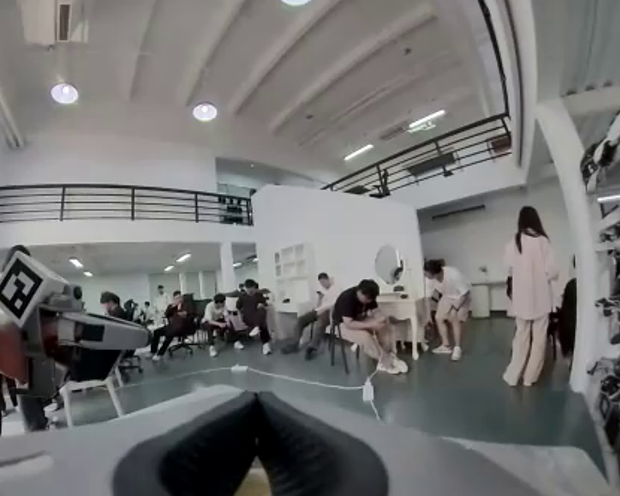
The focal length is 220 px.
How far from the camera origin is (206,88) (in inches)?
214.40

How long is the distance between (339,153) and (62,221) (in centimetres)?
972.2

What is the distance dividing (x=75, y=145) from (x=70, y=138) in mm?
286

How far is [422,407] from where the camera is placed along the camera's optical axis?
5.551 ft

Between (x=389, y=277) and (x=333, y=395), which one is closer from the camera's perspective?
(x=333, y=395)

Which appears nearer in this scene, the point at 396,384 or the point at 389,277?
the point at 396,384

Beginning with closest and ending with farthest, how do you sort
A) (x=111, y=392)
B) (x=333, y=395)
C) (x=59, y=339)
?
(x=59, y=339), (x=111, y=392), (x=333, y=395)

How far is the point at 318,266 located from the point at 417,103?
659.2 centimetres

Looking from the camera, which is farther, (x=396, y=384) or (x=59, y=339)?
(x=396, y=384)

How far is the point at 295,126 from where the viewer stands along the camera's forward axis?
768.0 cm

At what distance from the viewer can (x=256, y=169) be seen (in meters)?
7.725

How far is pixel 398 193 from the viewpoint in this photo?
532.1cm

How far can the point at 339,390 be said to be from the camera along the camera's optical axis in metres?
2.177

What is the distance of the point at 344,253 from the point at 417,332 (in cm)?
187.1

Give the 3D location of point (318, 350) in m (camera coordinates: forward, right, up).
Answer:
(3.682, 0.205, -1.750)

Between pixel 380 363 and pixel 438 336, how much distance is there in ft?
6.169

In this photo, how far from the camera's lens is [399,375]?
2.376 metres

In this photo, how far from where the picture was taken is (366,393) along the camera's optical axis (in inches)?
77.80

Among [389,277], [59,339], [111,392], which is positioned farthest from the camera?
[389,277]

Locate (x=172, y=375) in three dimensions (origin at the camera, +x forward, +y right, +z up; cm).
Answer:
(254.1, -195.3, -186.3)

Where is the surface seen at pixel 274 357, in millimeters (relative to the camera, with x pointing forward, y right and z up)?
(3450, -548, -1833)

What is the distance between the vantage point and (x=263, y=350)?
371.1 centimetres

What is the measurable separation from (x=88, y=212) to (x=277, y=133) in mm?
6610
